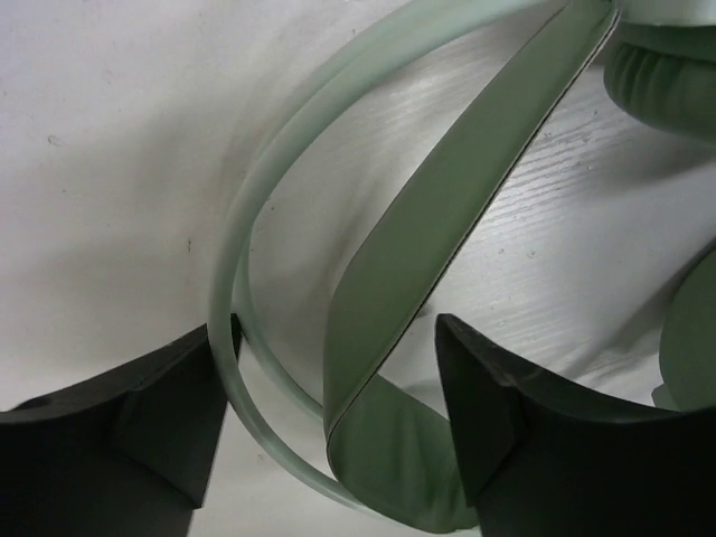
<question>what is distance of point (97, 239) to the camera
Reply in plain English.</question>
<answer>5.3 inches or so.</answer>
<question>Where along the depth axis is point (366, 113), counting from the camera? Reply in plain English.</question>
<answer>Maybe 5.0 inches.</answer>
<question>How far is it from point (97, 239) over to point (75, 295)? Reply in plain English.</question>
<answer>It's about 0.9 inches.</answer>
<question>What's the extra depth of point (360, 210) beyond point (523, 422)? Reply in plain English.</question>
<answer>Point (360, 210) is farther by 2.4 inches.</answer>
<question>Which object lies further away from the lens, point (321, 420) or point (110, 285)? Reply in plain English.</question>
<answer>Looks like point (321, 420).</answer>
